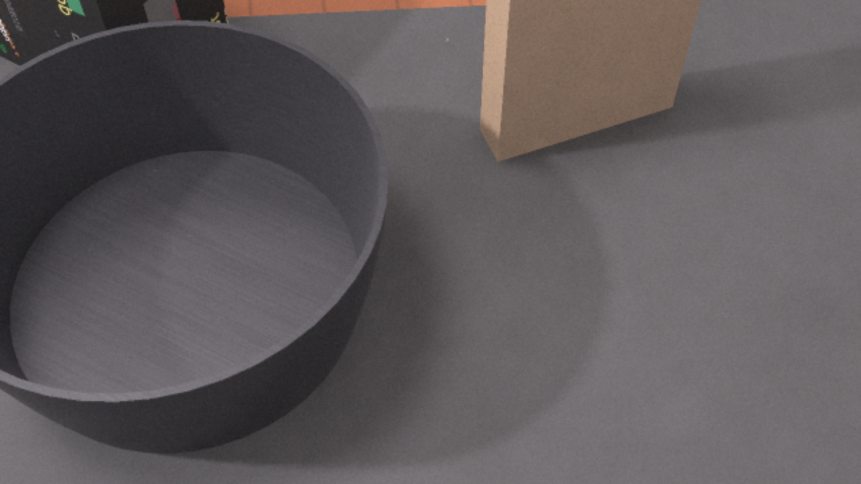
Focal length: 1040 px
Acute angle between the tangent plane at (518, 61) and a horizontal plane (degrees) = 90 deg
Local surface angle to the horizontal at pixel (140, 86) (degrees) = 79 deg
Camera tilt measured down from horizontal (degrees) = 55 deg
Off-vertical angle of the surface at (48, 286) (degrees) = 90 deg
